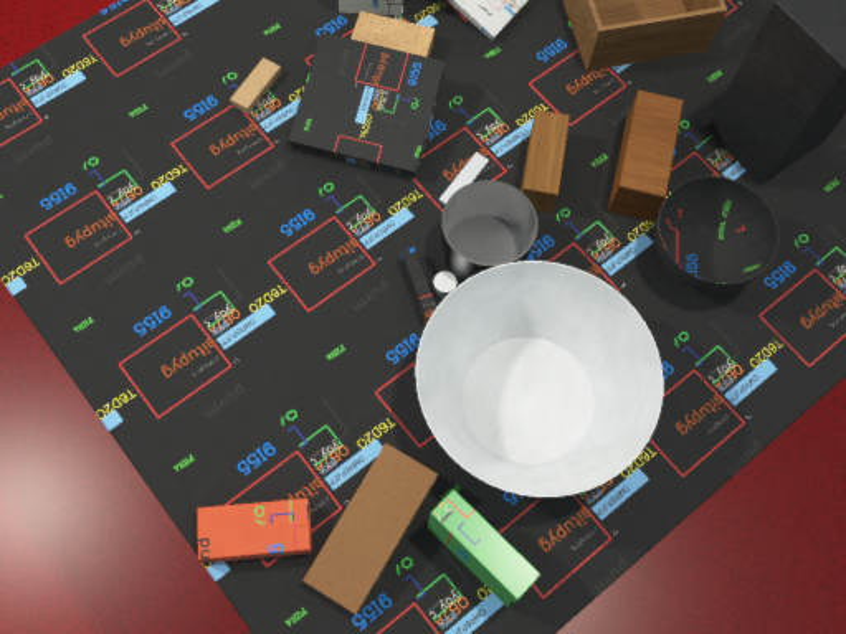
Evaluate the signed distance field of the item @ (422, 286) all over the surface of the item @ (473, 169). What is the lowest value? 0.074 m.
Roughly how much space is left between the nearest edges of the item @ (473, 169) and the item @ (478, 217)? 0.016 m.
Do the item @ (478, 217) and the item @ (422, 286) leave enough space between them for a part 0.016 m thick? Yep.
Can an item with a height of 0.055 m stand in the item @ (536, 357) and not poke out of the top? Yep.
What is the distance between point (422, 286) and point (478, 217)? 0.118 m.
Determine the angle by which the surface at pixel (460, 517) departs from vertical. 90 deg.
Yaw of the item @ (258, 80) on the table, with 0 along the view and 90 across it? 26 deg.
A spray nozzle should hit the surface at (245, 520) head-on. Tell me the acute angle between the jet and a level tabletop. 90 deg.
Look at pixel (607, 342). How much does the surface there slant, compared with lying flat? 58 deg.
